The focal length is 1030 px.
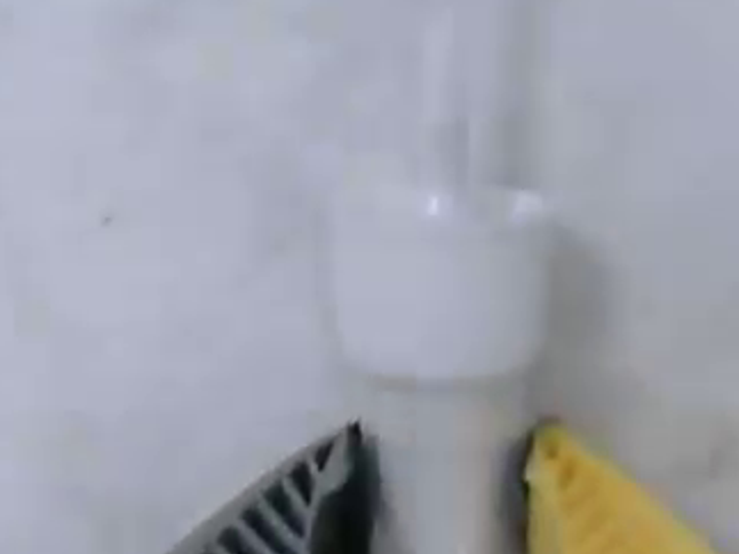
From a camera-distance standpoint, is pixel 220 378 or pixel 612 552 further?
pixel 220 378

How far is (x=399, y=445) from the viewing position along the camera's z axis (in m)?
0.126

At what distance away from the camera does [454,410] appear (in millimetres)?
123

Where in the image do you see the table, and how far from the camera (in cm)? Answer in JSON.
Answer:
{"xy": [33, 92], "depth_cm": 14.0}

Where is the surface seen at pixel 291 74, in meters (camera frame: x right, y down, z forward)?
(-0.010, -0.025, 0.132)

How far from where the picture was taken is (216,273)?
139mm

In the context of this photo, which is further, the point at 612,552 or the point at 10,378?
the point at 10,378

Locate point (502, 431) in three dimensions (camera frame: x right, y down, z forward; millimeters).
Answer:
(16, 19, 125)

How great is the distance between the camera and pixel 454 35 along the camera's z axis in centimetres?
12.7

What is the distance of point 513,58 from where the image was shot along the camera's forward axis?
4.94 inches

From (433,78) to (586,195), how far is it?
0.078 feet

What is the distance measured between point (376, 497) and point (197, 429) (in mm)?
28

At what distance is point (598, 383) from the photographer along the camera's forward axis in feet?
0.416

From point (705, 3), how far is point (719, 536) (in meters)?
0.066

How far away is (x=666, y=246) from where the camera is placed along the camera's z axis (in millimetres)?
122

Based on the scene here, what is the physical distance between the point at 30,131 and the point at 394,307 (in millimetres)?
54

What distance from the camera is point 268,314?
0.454 feet
